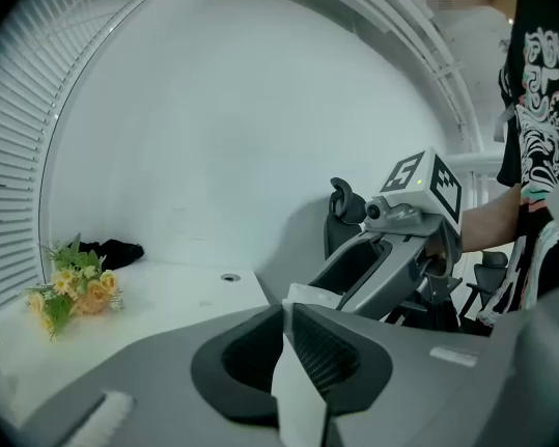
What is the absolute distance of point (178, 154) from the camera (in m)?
0.50

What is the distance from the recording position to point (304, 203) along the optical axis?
0.69 m

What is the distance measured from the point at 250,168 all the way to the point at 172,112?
39.0 cm

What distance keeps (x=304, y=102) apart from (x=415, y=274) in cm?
83.8

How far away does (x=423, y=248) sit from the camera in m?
0.10

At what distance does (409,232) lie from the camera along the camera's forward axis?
0.11 meters

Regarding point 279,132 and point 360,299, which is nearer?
point 360,299

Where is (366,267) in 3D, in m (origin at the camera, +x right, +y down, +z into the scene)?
(0.102, 0.051, 0.165)

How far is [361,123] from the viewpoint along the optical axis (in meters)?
0.77

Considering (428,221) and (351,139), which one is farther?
(351,139)

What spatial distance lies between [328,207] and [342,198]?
103 mm

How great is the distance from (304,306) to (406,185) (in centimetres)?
14.1

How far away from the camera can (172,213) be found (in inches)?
20.26

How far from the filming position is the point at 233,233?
0.59 m

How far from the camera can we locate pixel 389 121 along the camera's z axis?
857 millimetres

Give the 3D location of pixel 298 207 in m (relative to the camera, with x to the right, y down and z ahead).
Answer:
(0.081, -0.069, 0.678)

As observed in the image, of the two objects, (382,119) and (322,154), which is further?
(382,119)

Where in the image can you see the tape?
(302,403)
